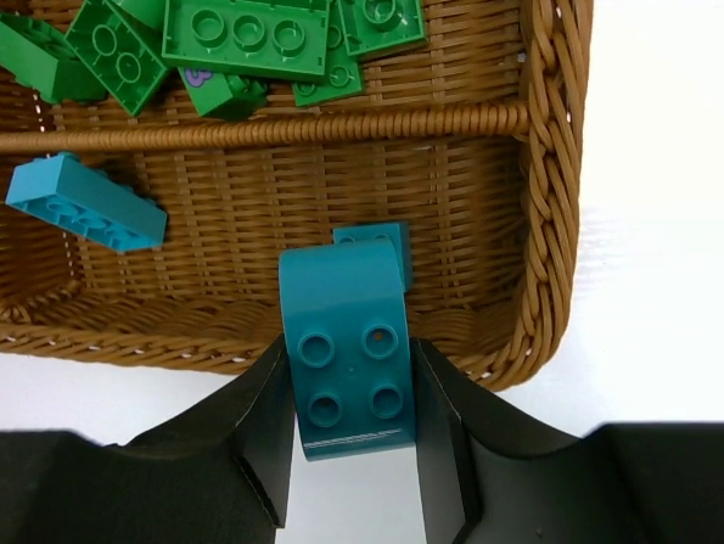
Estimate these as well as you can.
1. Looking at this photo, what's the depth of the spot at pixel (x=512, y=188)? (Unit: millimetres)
213
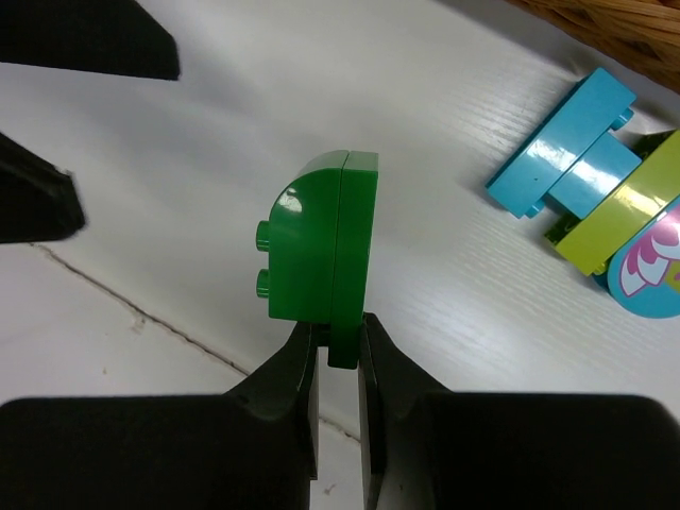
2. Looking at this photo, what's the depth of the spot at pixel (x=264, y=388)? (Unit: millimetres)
81
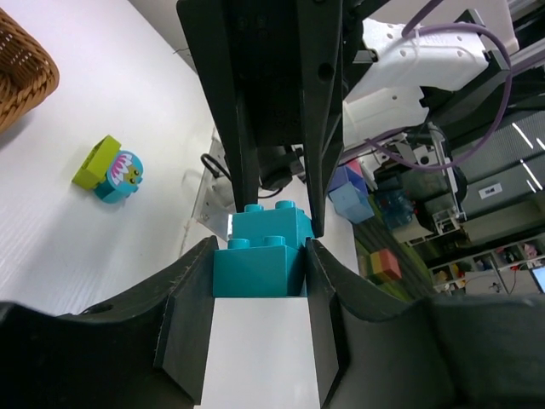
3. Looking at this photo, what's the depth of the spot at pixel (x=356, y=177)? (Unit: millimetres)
1131
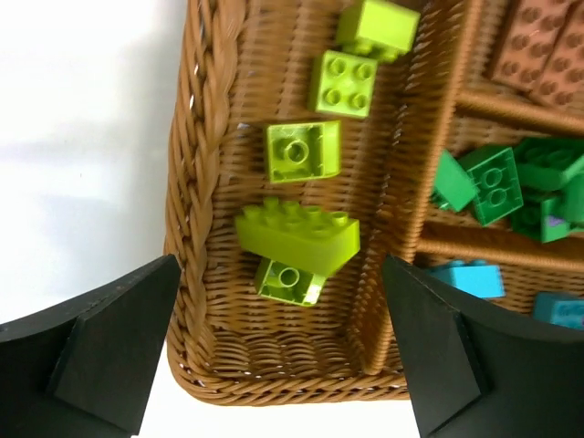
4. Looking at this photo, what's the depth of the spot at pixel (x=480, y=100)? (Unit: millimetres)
188
